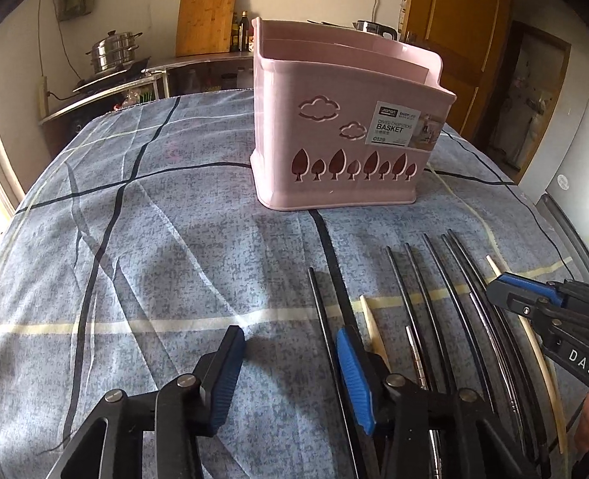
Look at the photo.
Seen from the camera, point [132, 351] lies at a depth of 10.4 cm.
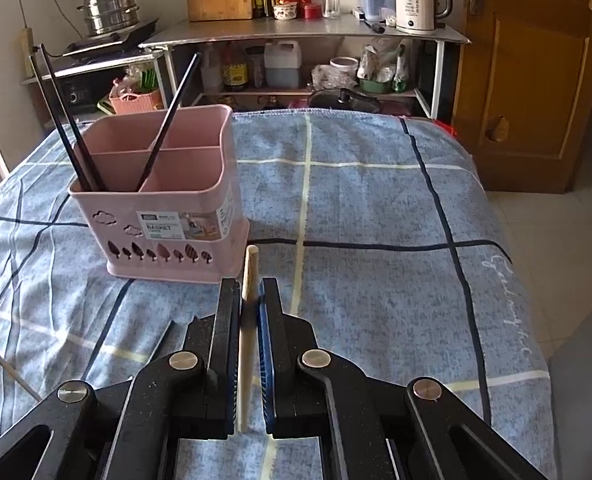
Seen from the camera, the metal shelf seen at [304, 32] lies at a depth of 107.7 cm.
